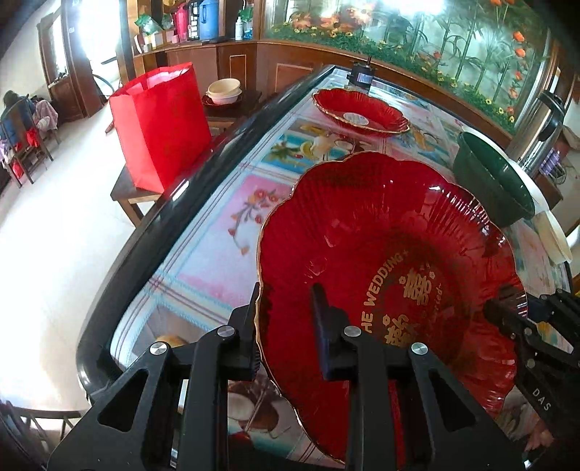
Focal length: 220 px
Is it more than 80 millimetres from the camera to point [412, 287]? True or false?
true
Between point [223, 280] and point [264, 243], what's the distance?
59 millimetres
How much distance separates the camera from point [145, 223]?
173 millimetres
How far does the camera sit from point [223, 280]?
152 millimetres
Between point [389, 143] and point [146, 121], how far is it?
467 millimetres
how far away is point [365, 284] from the camera in this shot
135 millimetres
